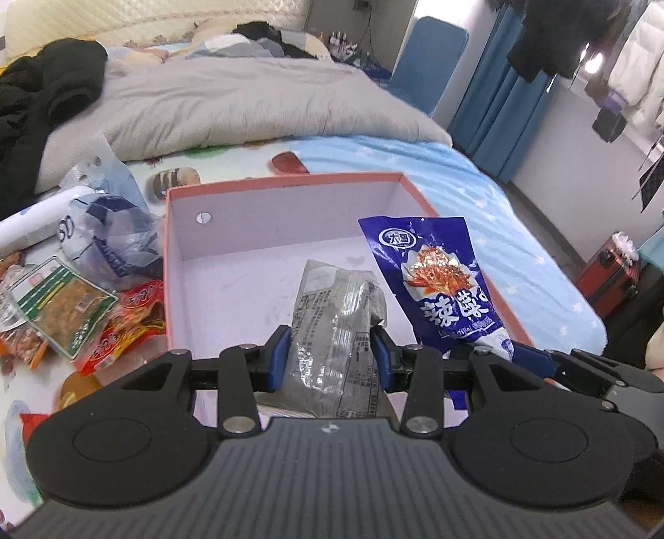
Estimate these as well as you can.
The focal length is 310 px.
more remote of the grey translucent snack packet near (336,315) and the open orange box near (291,183) = The open orange box
line length the grey duvet near (233,100) to the spot at (116,94) = 26.6 cm
straight-line distance the spot at (438,44) to the grey translucent snack packet near (336,315) = 166.2 cm
depth gap the grey duvet near (233,100) vs the spot at (233,287) = 21.0 cm
the spot at (473,397) depth from viewpoint = 8.0 cm
viewer distance to the spot at (438,44) = 123.9 cm
the spot at (175,341) depth = 19.6 cm
